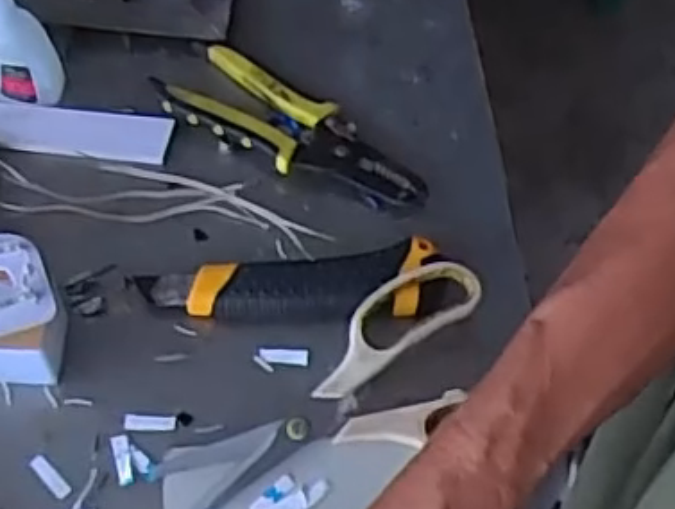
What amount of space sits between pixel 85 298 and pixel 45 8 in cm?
20.4

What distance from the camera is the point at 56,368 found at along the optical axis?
1.669 feet

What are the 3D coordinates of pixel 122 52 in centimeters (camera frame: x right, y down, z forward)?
(-13.3, -12.5, 62.8)

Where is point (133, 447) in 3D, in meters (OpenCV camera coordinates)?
(-0.102, 0.096, 0.510)

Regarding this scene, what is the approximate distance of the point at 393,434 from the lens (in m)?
0.502

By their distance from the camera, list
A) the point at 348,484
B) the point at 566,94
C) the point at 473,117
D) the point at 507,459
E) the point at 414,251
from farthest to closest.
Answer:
the point at 566,94
the point at 473,117
the point at 414,251
the point at 348,484
the point at 507,459

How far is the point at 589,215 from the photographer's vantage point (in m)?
1.455

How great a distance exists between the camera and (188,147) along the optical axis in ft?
1.967

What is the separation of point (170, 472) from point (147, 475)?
14mm

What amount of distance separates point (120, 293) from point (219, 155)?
0.104 meters

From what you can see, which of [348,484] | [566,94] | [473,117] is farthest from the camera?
[566,94]

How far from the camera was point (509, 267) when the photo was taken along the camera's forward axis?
552mm

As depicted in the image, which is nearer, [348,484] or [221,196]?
[348,484]

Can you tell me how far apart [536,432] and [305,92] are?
314 millimetres

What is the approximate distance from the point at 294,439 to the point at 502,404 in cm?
17.7

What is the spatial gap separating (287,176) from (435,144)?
94 millimetres

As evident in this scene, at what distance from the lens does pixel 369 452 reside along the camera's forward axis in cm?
50.1

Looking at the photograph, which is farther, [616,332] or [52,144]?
[52,144]

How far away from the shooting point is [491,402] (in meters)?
0.350

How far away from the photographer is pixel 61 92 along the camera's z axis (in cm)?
60.3

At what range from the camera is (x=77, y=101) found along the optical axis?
609 millimetres

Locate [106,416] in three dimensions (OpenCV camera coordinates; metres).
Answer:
(-0.117, 0.082, 0.518)

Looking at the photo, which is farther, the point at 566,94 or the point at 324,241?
the point at 566,94
